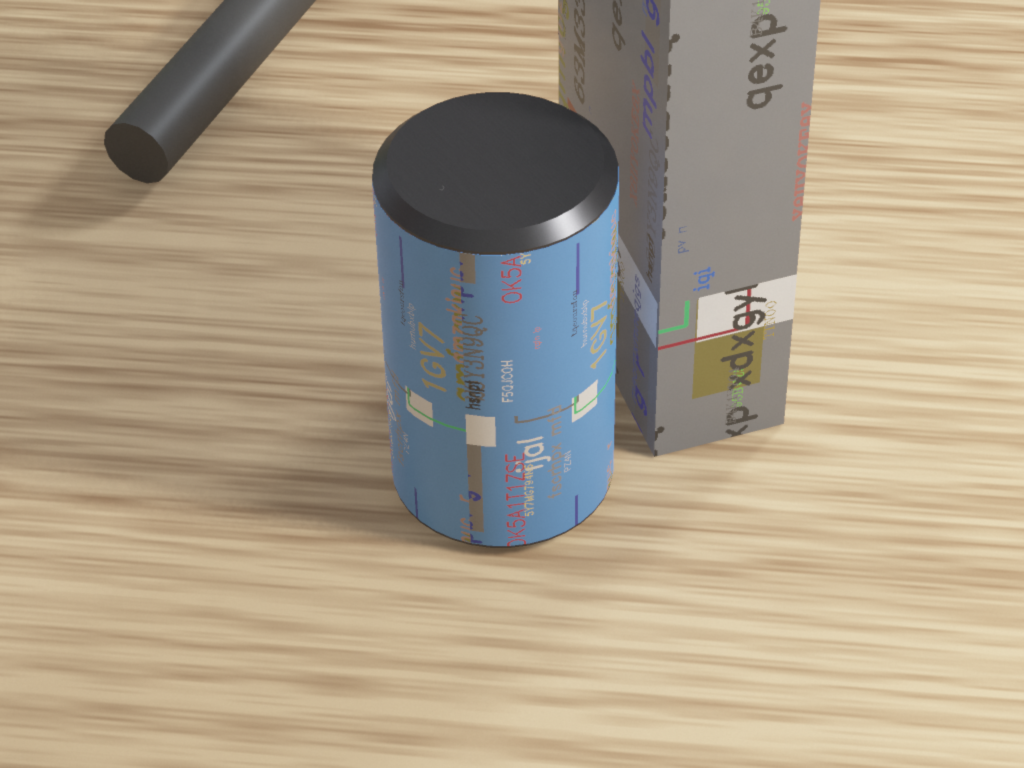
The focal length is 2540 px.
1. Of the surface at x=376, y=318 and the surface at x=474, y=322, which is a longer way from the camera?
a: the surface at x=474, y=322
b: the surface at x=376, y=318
b
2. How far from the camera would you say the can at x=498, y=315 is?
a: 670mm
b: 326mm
a
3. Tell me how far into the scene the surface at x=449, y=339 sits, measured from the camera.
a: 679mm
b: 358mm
a
